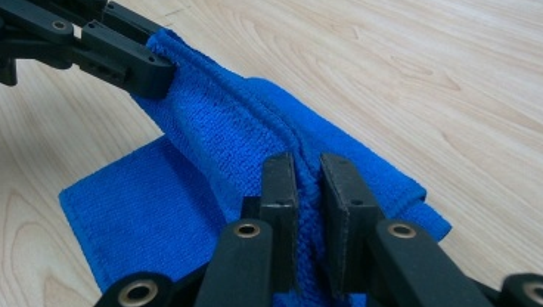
Question: Quick one: depth of the cloth at (216, 143)?
Answer: 0.115 m

Question: Estimate the real-world distance between the cloth at (216, 143) and the spot at (295, 52).
Answer: 0.191 m

Question: Which is nearest the camera out of the spot at (430, 87) and the spot at (92, 245)?
Answer: the spot at (92, 245)

Question: Is the spot at (90, 132) further back in the scene than the spot at (332, 164)? (Y/N)
Answer: Y

Question: How much distance separates the camera from the spot at (120, 230)?
Answer: 0.162 m

Question: Figure out the depth difference between the spot at (295, 52) and the closer spot at (388, 95)
Answer: 0.043 m

